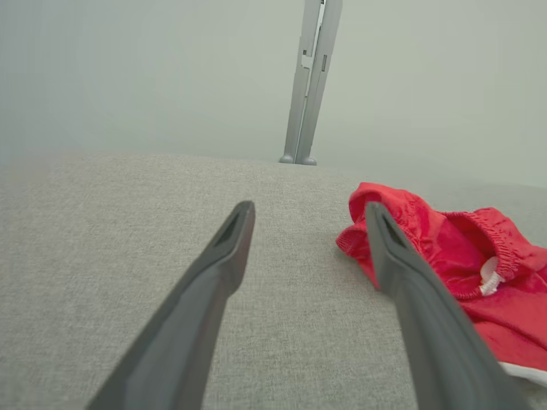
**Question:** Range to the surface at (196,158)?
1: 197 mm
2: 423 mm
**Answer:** 2

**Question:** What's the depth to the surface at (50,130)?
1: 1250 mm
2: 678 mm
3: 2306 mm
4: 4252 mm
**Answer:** 2

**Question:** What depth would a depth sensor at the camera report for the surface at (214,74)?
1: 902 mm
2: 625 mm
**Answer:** 2

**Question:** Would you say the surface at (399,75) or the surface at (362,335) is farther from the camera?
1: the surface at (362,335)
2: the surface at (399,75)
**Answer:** 2

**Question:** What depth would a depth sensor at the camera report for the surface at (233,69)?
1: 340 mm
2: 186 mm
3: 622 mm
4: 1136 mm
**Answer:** 3

